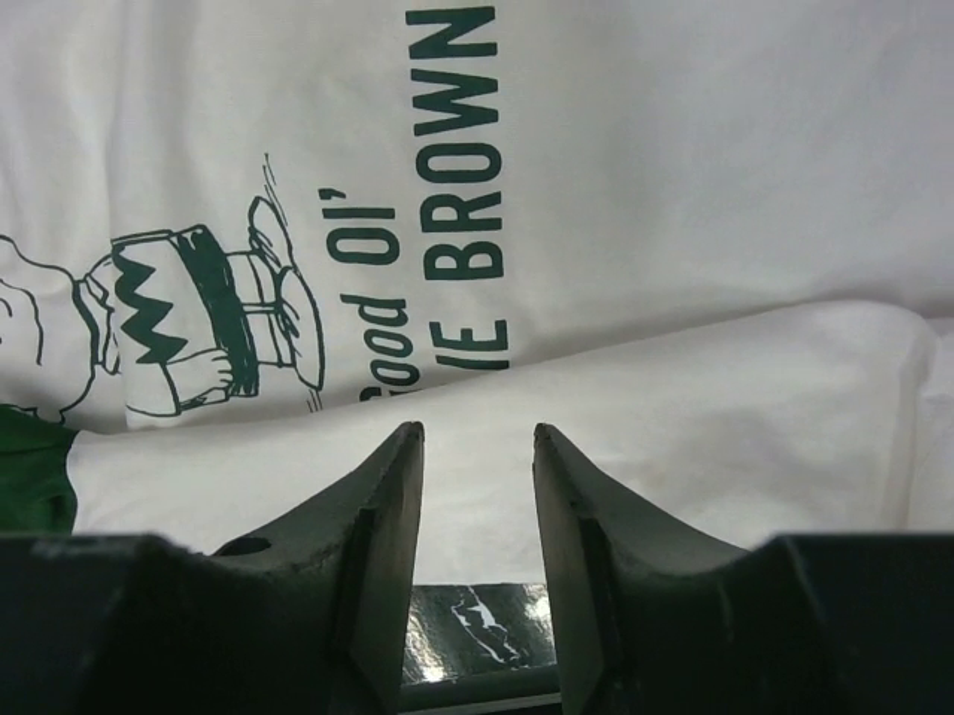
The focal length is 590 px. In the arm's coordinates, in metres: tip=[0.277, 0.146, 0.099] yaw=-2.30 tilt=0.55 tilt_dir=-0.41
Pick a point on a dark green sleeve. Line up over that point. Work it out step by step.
Dark green sleeve: at (38, 498)
Where the gripper would land: (519, 341)
Offset right in the picture ≈ -0.226 m
Offset up in the picture ≈ -0.084 m
Picture right, in the arm's axes = (cos(yaw), sin(yaw)) = (cos(-2.30), sin(-2.30)) = (-0.666, -0.746)
Picture up, in the arm's axes = (-sin(yaw), cos(yaw)) = (0.746, -0.666)
Move = offset right · picture right + offset up · picture up = -0.226 · (-0.666, -0.746) + (-0.084) · (0.746, -0.666) = (0.088, 0.225) m
Target = tip + move = (0.277, 0.146) + (0.088, 0.225) = (0.365, 0.371) m
Length of the move = √(0.088² + 0.225²) = 0.242 m
Lined up to begin with (within 0.02 m)? 0.242 ≥ 0.02, so no
